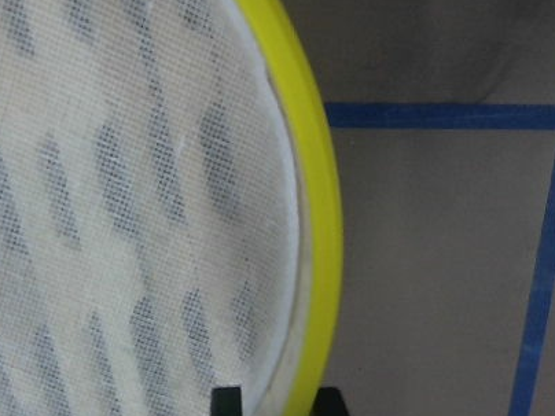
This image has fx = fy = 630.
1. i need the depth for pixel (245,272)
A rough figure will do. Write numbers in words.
Eighteen centimetres.
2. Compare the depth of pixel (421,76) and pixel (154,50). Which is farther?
Pixel (421,76).
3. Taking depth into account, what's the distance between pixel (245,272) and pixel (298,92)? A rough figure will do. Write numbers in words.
Seven centimetres.
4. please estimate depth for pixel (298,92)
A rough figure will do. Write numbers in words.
Fourteen centimetres.
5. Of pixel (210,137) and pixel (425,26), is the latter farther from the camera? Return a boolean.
True
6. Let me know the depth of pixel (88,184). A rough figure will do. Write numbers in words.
Nineteen centimetres.
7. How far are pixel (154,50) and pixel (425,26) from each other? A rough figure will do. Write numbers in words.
Eleven centimetres.
